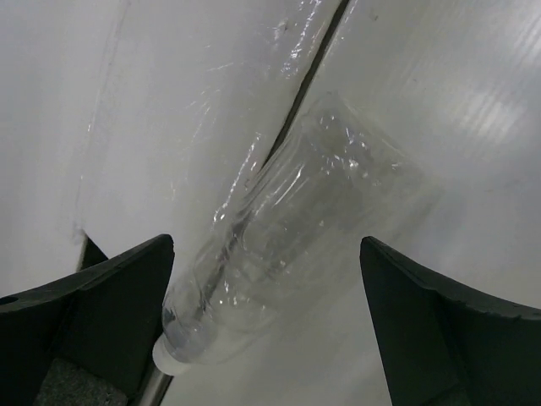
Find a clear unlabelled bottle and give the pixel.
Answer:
[287, 245]

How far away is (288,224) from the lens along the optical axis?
0.709 feet

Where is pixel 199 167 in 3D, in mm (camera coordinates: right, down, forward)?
(-56, -24, 235)

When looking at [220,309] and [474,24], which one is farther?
[220,309]

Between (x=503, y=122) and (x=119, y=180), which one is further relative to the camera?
(x=119, y=180)

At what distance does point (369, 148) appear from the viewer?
0.19 metres

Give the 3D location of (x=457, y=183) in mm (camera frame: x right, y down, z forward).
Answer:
(94, -9, 173)

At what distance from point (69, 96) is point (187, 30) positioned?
132mm

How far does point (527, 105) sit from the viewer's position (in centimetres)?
15.5

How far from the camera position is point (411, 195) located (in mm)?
183

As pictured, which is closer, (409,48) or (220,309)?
(409,48)

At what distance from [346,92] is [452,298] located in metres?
0.14

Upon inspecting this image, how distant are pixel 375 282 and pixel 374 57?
4.76 inches

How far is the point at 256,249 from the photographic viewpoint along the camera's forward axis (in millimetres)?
230

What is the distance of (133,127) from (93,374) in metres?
0.20

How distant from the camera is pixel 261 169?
217mm

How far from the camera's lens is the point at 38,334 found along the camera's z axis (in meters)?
0.07

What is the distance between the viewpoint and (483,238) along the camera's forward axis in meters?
0.17
